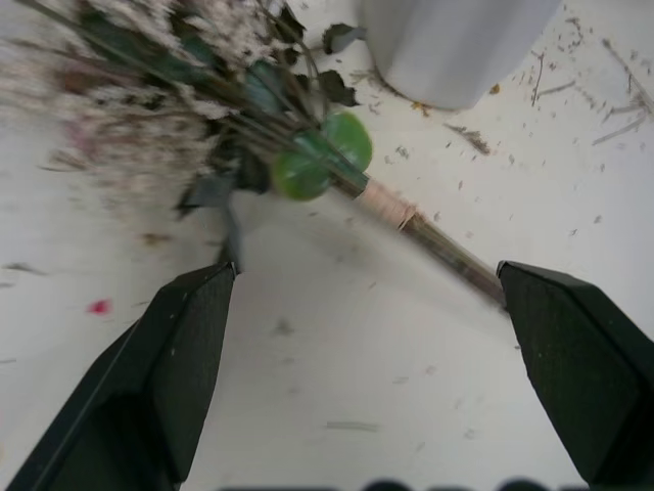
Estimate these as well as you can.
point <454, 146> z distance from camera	0.207m
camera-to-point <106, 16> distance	0.127m
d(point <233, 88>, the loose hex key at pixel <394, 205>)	no loose hex key in this image
